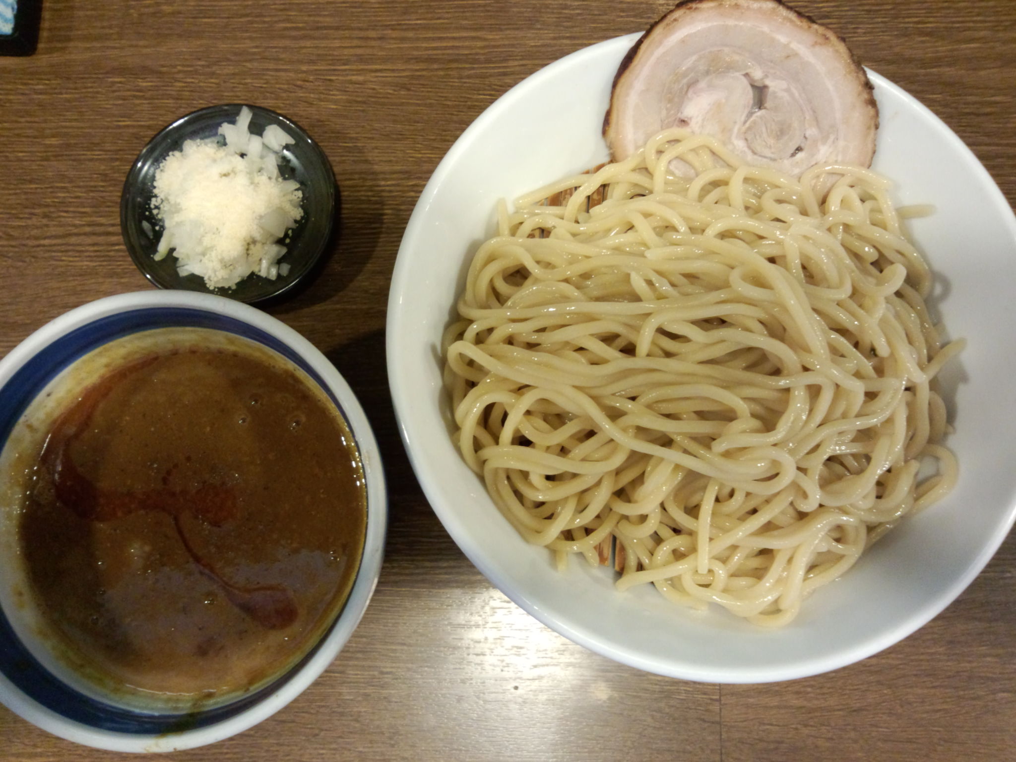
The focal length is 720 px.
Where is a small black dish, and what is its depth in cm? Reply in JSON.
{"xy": [290, 168], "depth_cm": 31.5}
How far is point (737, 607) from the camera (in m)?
0.254
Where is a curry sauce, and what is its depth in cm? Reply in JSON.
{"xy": [193, 522], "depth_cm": 23.5}
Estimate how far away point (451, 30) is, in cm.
34.1
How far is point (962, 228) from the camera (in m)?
0.265
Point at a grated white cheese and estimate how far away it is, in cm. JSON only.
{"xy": [226, 206], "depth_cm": 29.6}
